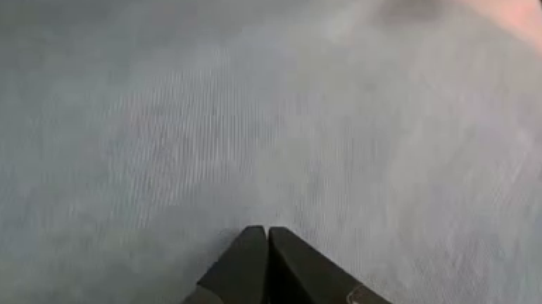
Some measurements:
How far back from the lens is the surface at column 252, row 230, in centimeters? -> Seen from the camera, the surface at column 252, row 230 lies at a depth of 10.5 centimeters.
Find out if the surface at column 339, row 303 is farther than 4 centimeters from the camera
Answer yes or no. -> yes
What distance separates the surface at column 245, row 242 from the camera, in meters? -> The surface at column 245, row 242 lies at roughly 0.094 meters from the camera.
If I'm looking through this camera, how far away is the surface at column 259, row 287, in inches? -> The distance from the camera to the surface at column 259, row 287 is 2.9 inches.
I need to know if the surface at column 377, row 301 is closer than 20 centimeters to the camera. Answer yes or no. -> yes
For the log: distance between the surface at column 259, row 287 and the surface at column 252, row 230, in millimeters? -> Between the surface at column 259, row 287 and the surface at column 252, row 230, the distance is 32 millimeters.
